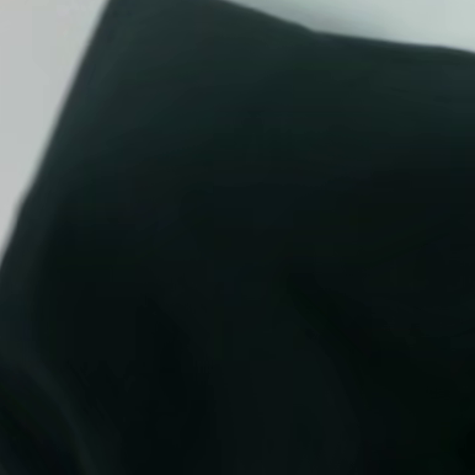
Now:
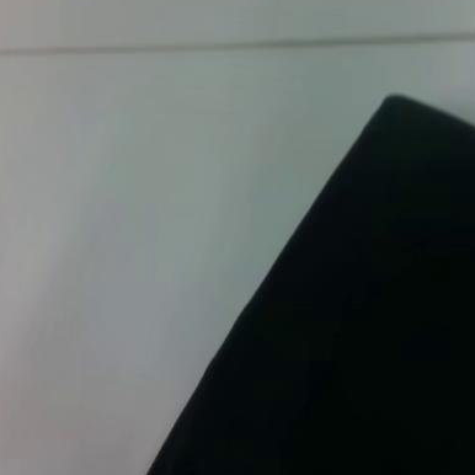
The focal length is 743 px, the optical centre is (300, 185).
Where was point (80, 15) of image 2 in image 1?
out of view
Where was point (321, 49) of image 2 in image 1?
out of view
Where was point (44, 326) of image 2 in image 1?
out of view
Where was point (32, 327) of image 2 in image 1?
out of view
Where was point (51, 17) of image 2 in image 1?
out of view
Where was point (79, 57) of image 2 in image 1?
out of view
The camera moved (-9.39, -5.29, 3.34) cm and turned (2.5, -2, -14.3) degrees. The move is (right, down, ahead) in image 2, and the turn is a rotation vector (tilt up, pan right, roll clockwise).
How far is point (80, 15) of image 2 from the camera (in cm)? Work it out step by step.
In image 1: out of view, so can't triangulate
Estimated depth ≈ 47.5 cm
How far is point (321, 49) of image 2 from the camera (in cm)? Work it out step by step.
In image 1: out of view, so can't triangulate
Estimated depth ≈ 38.0 cm
